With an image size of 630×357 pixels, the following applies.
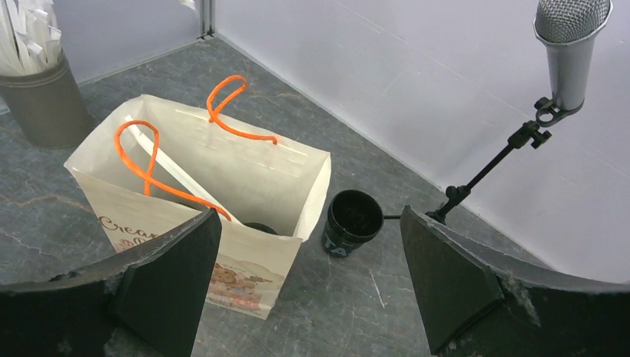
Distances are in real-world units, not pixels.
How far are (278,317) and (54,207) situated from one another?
39.8 centimetres

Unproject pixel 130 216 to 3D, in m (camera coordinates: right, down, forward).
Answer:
(-0.175, 0.035, 0.305)

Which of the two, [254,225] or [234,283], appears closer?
[234,283]

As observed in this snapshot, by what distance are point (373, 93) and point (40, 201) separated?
0.668 m

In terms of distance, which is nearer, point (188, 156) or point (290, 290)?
point (188, 156)

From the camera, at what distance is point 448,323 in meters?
0.098

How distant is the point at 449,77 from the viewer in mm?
637

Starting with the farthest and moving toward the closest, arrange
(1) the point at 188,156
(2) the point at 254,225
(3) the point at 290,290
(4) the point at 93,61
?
1. (4) the point at 93,61
2. (3) the point at 290,290
3. (2) the point at 254,225
4. (1) the point at 188,156

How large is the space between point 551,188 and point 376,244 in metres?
0.365

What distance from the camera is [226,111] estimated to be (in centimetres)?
73.5

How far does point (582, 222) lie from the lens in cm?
62.6

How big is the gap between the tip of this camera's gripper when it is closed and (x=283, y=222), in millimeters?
309

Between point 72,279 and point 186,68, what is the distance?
2.715ft

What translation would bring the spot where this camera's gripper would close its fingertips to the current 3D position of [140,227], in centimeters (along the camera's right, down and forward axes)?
(-17.1, 3.2, 17.0)

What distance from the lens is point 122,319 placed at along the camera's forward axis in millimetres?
73

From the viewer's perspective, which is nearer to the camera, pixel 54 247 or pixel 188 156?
pixel 188 156

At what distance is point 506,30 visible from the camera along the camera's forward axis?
1.783ft

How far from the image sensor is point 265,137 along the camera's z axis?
31.9 cm

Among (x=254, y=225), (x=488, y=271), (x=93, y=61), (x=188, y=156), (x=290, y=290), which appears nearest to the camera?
(x=488, y=271)

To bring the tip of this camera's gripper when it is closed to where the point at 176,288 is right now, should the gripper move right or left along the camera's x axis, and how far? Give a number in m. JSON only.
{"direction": "left", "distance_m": 0.042}

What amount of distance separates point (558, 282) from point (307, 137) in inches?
27.42

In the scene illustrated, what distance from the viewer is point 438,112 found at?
684 millimetres

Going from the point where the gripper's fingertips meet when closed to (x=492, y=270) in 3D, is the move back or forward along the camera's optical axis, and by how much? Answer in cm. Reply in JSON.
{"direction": "back", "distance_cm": 7.3}

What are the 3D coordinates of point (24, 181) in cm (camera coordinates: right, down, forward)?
(-47.6, 0.4, 52.4)

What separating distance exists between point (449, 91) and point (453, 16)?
13.9cm

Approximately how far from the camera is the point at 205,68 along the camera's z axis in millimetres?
814

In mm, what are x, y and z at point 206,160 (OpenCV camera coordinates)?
(-132, -24, 397)
